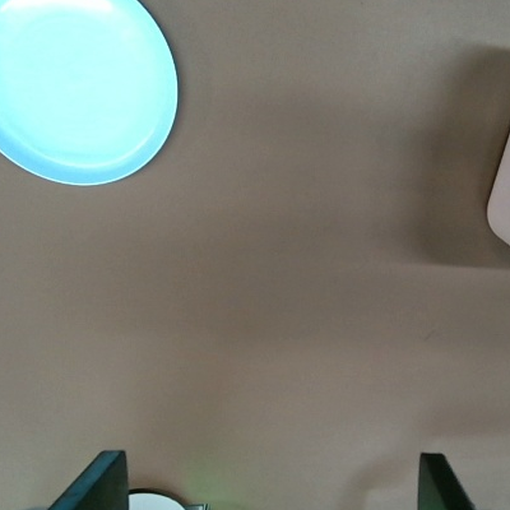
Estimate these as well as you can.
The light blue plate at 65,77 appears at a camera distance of 449 mm.
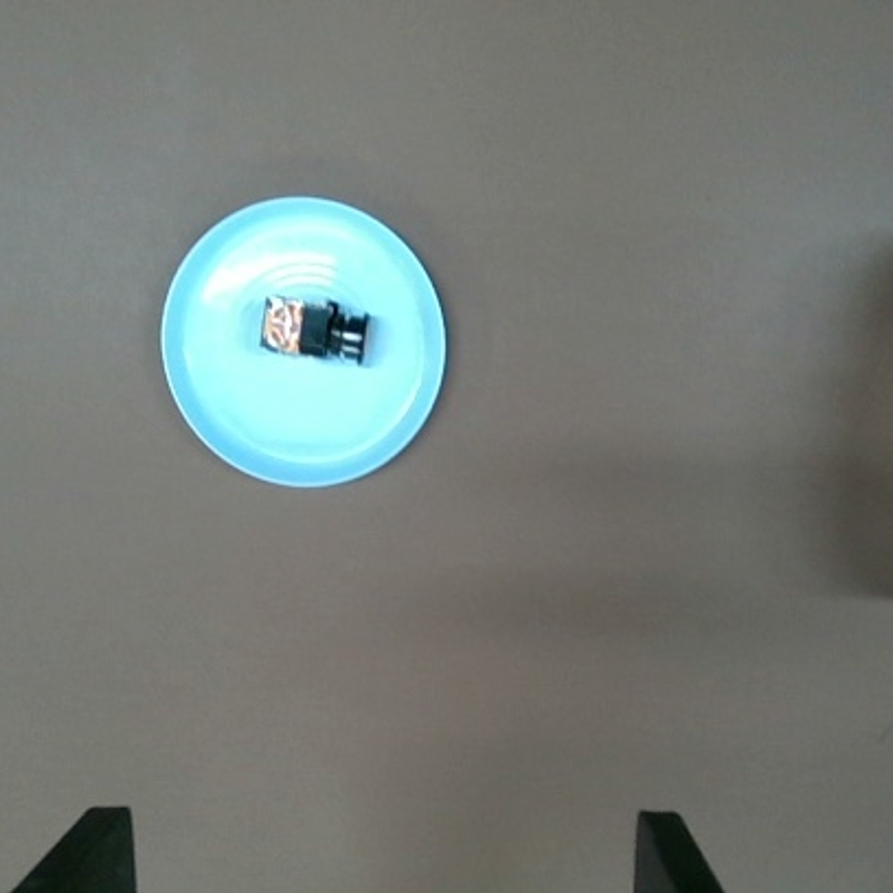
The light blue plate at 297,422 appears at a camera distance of 582 mm.
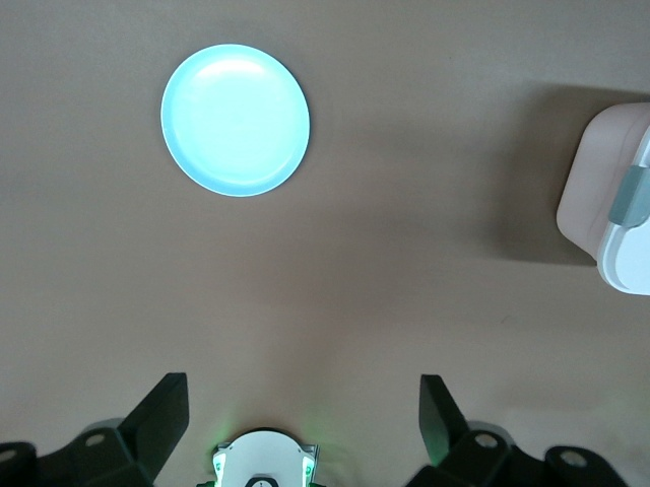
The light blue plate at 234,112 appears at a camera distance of 502 mm.
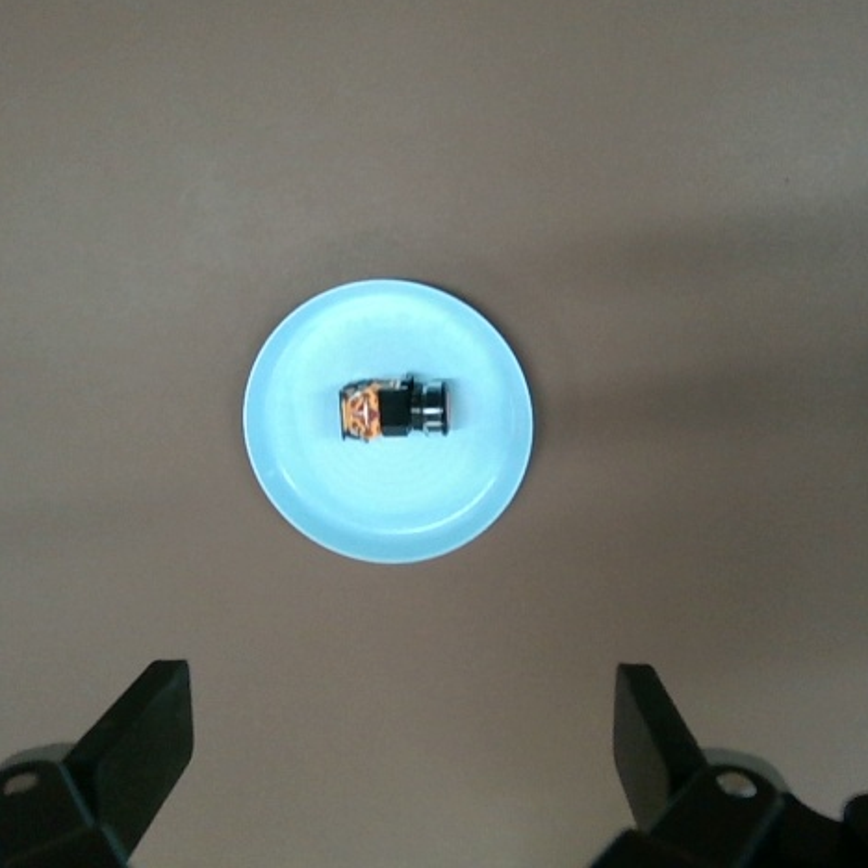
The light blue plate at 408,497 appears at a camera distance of 487 mm.
